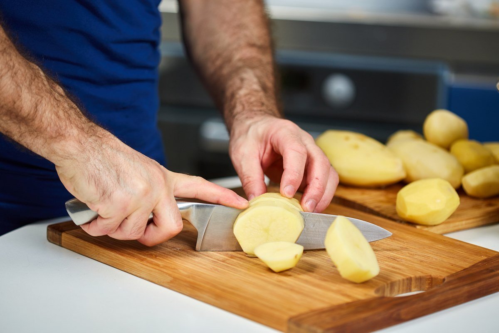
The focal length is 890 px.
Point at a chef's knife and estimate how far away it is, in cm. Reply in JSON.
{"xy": [225, 218], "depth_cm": 85.3}
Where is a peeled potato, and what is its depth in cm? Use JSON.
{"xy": [361, 159], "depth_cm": 105.0}
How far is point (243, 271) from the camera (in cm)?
80.6
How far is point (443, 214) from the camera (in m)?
0.93
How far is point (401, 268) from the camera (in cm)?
82.1
